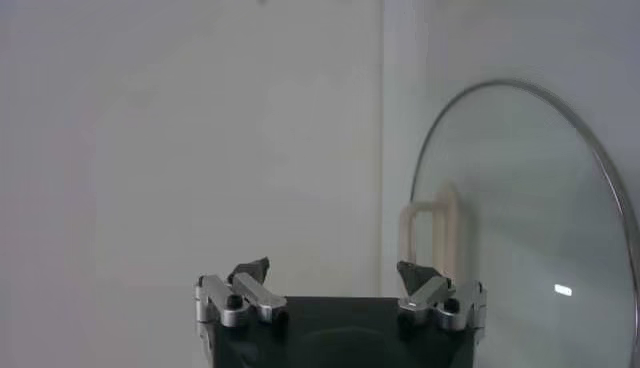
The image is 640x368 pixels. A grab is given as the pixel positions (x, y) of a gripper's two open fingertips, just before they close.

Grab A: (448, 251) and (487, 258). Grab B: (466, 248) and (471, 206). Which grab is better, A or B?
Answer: A

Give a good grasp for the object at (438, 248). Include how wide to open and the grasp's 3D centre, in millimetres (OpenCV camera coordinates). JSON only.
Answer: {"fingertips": [[464, 276], [473, 177]], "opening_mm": 87, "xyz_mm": [126, 36, 281]}

